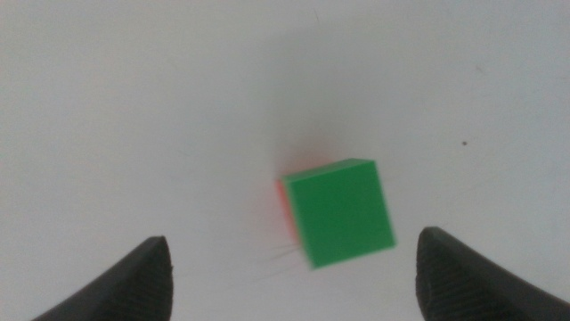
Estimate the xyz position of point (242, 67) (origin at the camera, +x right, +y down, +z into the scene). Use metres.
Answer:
(-0.036, -0.073, 0.311)

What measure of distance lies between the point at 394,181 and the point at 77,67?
25.7 cm

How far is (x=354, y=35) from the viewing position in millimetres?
318

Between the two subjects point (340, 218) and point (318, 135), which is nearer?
point (340, 218)

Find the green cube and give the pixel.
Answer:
(341, 212)

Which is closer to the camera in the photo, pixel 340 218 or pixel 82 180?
pixel 340 218

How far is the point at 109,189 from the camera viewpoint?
11.96 inches

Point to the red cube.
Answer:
(284,205)

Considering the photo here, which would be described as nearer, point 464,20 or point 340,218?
point 340,218

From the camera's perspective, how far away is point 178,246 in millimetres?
309

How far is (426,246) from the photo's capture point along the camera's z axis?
111 millimetres

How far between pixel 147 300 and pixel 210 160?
215 mm

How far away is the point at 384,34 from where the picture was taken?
320mm

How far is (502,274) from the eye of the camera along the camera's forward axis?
89mm

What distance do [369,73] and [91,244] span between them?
0.250 meters

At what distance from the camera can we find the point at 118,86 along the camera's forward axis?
303 mm

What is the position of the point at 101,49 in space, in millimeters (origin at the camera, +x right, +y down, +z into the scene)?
(-139, -84, 301)

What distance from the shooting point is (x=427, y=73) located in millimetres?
323

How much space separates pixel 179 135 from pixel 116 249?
98 millimetres
